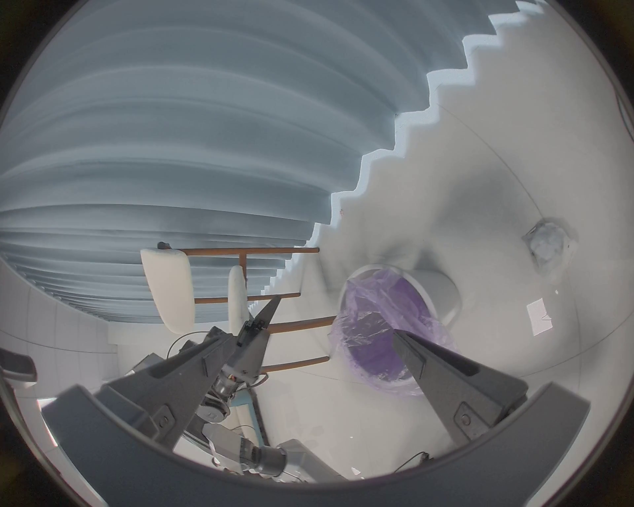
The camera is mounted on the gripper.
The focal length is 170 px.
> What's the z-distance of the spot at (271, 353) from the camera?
1.54 m.
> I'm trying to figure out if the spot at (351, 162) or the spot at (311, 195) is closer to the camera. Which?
The spot at (351, 162).
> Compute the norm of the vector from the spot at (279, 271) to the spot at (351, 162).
0.97 m.
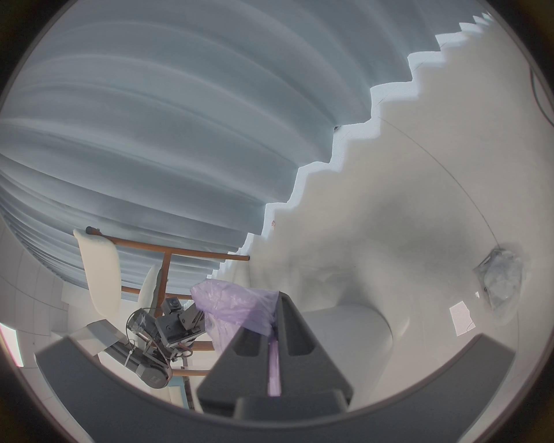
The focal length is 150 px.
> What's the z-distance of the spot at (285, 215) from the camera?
0.60 m.
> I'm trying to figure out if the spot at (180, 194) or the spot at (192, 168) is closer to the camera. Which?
The spot at (192, 168).
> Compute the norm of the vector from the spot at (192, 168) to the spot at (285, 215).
0.38 m.
